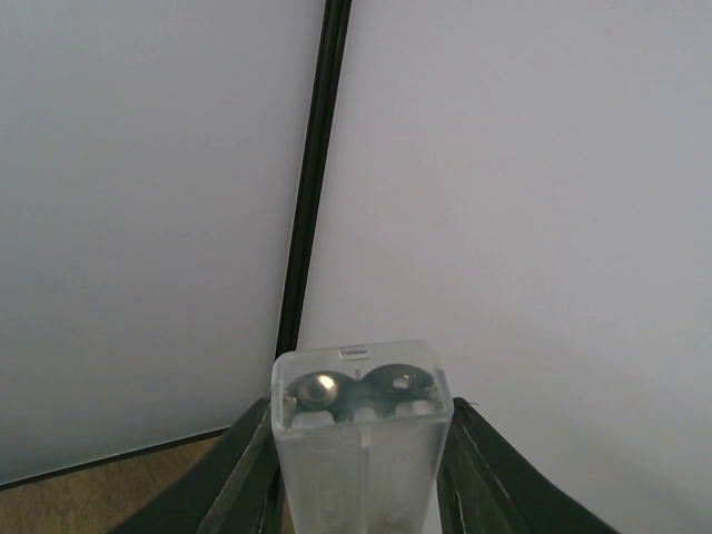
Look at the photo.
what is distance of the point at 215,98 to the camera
about 62.1 centimetres
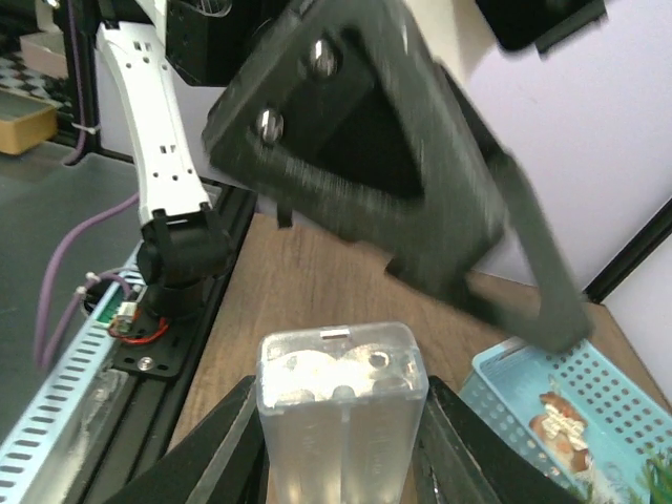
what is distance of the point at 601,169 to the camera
about 70.0 centimetres
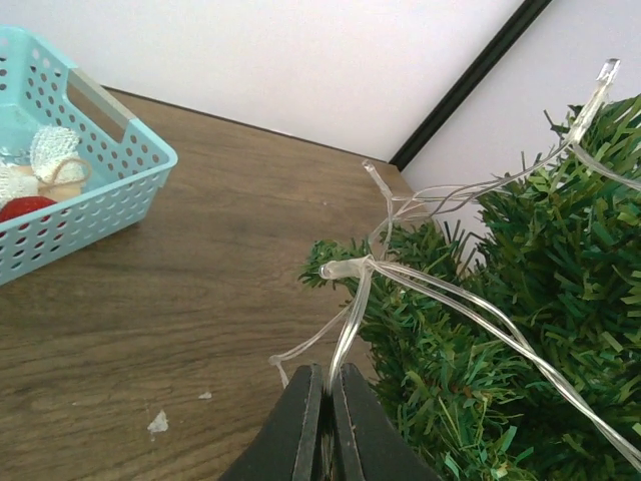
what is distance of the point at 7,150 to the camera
about 37.1 centimetres
